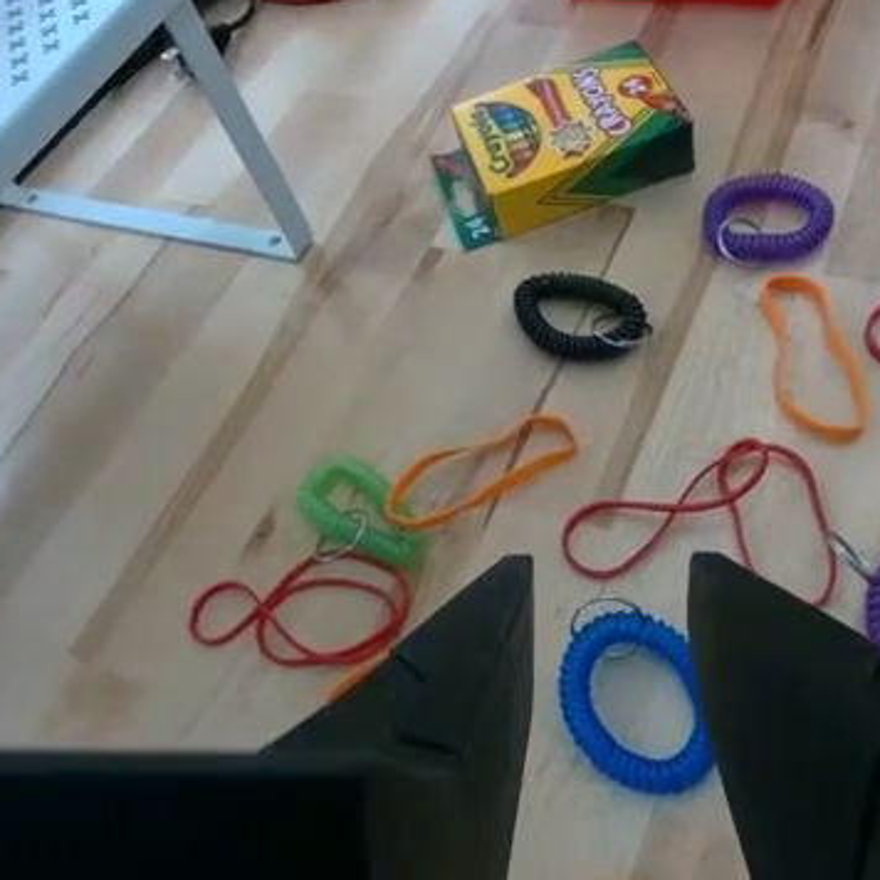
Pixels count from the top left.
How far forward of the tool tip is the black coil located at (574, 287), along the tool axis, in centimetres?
24.5 centimetres
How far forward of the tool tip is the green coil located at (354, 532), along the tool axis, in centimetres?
17.2 centimetres
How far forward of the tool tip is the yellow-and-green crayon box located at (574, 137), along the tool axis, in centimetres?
28.6 centimetres
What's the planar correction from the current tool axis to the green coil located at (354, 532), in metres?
0.080 metres to the left and 0.078 metres down
